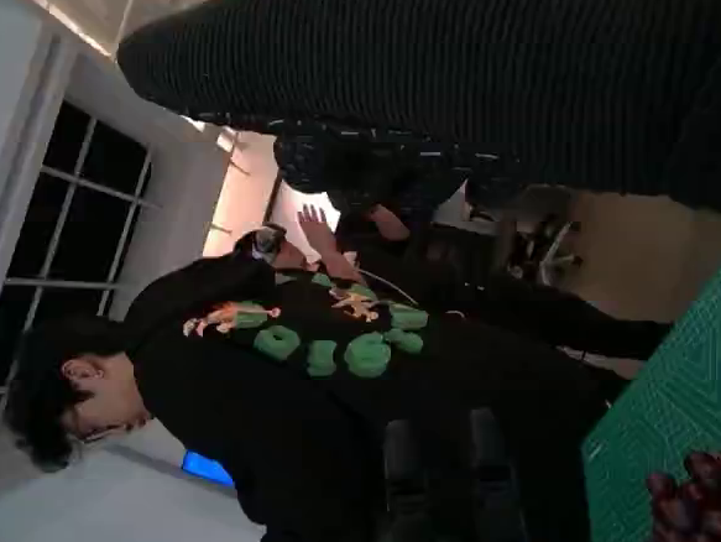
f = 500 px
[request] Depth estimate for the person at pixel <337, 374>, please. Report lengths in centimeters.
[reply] 52.5 centimeters
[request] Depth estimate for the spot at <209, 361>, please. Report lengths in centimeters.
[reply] 54.2 centimeters
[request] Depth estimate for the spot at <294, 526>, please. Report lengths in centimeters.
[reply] 46.8 centimeters
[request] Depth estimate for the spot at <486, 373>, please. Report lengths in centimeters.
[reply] 54.3 centimeters
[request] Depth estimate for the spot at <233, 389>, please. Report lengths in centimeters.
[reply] 51.9 centimeters
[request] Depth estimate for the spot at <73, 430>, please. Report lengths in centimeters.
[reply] 67.4 centimeters
